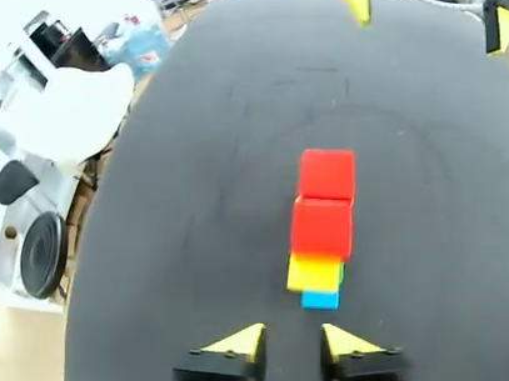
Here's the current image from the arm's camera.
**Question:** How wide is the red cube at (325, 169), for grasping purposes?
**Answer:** About 0.031 m

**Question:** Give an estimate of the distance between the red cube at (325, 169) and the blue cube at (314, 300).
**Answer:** About 0.114 m

